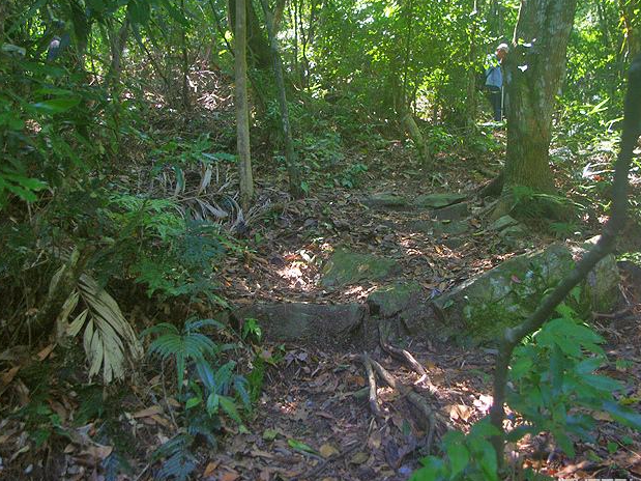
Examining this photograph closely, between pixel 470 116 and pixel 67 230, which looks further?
pixel 470 116

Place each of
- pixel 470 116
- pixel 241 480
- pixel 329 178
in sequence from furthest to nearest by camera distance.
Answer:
pixel 470 116
pixel 329 178
pixel 241 480

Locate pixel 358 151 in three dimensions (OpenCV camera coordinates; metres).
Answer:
(0.60, -1.40, 7.26)

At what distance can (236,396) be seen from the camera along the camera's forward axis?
2762mm

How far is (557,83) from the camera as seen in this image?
5.06 metres

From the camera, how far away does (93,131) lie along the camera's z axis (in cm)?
275

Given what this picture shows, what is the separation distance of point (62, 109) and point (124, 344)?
172cm

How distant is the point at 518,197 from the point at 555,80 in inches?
54.2

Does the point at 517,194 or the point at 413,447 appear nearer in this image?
the point at 413,447

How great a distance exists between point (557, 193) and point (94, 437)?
497 cm

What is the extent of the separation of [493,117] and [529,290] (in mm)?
6237

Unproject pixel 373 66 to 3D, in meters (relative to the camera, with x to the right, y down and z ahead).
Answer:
(0.85, -2.79, 7.39)

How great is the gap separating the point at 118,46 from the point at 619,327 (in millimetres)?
5649

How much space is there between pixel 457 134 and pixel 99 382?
6.84 metres

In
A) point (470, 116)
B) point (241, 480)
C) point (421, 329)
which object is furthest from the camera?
point (470, 116)

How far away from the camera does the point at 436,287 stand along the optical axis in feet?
12.7

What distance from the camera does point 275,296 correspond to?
3.80m

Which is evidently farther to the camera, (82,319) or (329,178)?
(329,178)

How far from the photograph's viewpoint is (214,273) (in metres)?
3.61

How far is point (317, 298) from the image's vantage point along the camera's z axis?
12.5ft

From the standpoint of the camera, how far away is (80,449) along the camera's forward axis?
2.29 meters

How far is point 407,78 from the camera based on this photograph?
23.9 ft

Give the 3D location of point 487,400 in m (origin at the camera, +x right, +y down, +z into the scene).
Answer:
(0.99, 0.95, 2.77)
